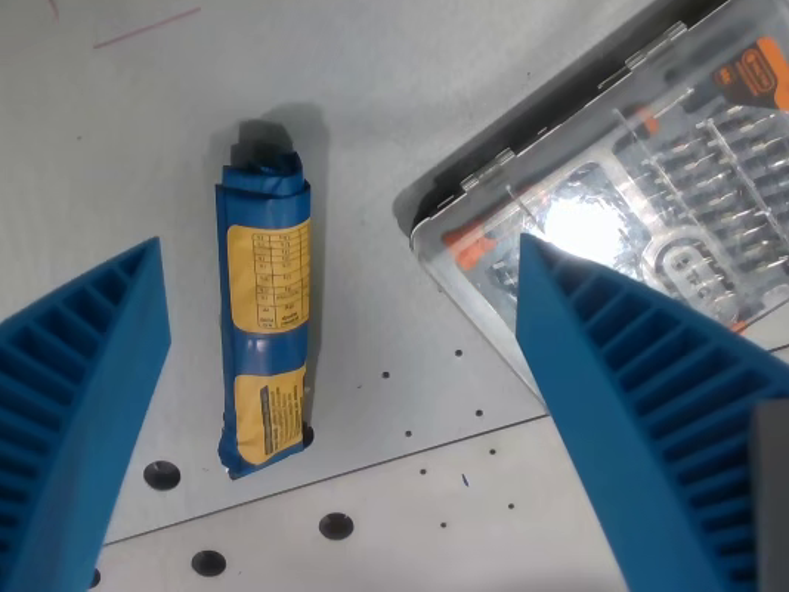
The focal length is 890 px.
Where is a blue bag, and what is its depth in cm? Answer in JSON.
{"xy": [266, 332], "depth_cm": 37.9}
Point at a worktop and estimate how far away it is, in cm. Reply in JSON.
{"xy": [461, 76], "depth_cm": 36.3}
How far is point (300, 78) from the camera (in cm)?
36.1
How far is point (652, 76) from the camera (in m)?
0.353
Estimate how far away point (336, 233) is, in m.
0.392
